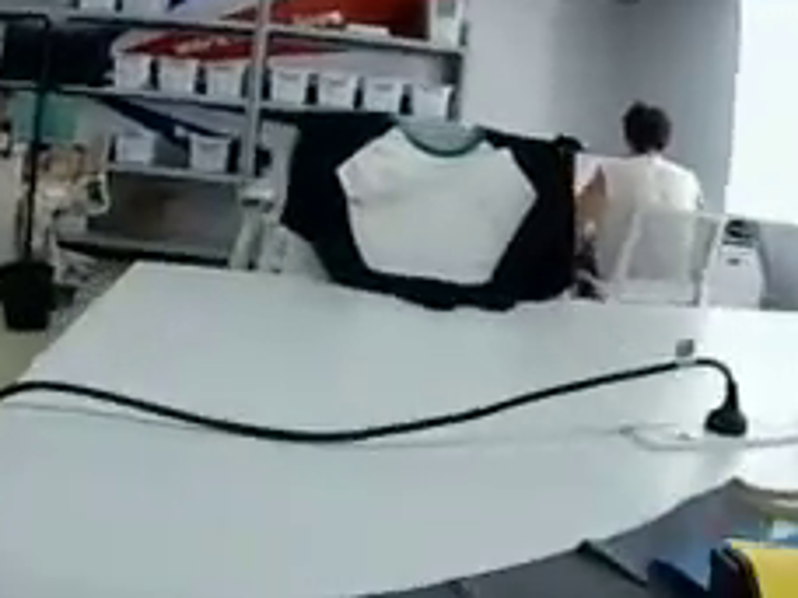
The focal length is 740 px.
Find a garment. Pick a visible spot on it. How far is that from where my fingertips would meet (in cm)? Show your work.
Where the fingertips would meet: at (323, 516), depth ≈ 12.4 cm
Garment: at (432, 208), depth ≈ 116.0 cm
Forward = object depth - fingertip depth = 116.0 - 12.4 = 103.6 cm
Right of the fingertips ≈ 15.2 cm
Down from the fingertips ≈ -9.0 cm
Total distance = sqrt(forward^2 + right^2 + down^2) = sqrt(103.6^2 + 15.2^2 + (-9.0)^2) = 105.1 cm
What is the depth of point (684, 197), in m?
2.701
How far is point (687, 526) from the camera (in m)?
0.348
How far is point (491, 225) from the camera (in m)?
1.163
